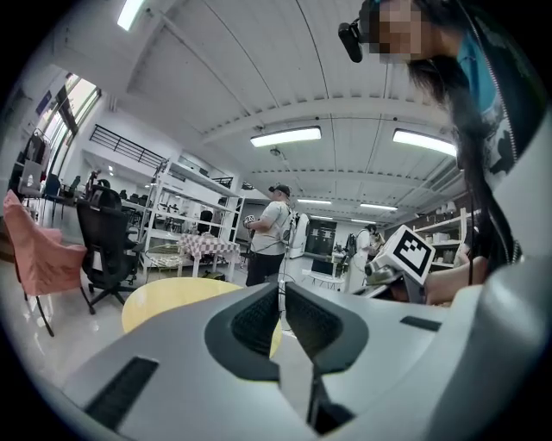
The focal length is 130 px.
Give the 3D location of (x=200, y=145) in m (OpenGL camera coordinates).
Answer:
(-1.780, 1.721, -2.509)

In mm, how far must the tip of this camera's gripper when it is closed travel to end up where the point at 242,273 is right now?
3208

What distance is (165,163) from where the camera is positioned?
1.79m

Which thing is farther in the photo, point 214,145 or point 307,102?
point 214,145

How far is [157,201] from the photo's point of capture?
1.53 meters

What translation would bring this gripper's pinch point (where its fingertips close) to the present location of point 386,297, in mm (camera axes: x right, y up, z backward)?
(135, -49, -15)

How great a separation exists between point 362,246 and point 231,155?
3706 millimetres

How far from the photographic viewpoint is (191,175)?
2.18m

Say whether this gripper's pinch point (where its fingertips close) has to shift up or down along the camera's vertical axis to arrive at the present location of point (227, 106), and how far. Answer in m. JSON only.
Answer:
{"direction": "up", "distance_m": 1.902}

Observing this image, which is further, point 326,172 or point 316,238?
point 316,238

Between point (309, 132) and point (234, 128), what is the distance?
136.1 centimetres

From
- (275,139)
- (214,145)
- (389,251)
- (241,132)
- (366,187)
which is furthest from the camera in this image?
(366,187)

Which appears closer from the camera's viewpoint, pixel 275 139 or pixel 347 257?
pixel 275 139

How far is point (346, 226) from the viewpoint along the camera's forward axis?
5627 mm

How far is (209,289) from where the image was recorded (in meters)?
0.56

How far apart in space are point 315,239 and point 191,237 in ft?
17.40

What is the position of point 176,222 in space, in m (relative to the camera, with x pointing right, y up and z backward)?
(-3.602, -0.120, -3.949)

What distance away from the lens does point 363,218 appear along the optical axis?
16.447 ft

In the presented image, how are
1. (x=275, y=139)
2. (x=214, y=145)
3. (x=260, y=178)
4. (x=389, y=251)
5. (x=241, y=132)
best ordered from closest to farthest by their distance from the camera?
1. (x=389, y=251)
2. (x=275, y=139)
3. (x=241, y=132)
4. (x=214, y=145)
5. (x=260, y=178)

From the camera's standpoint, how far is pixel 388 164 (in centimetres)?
212.8

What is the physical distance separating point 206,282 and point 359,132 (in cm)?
267.5

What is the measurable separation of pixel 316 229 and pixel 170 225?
6.05 meters

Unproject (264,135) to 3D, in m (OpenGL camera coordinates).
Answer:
(-0.210, 1.328, -1.845)

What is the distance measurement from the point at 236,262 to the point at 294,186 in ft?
10.74

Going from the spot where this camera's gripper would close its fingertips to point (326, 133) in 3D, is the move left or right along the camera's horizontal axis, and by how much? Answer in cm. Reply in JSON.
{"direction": "right", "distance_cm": 82.2}

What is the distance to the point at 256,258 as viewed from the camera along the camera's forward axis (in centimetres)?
136.2

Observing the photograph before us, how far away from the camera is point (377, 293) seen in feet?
0.43
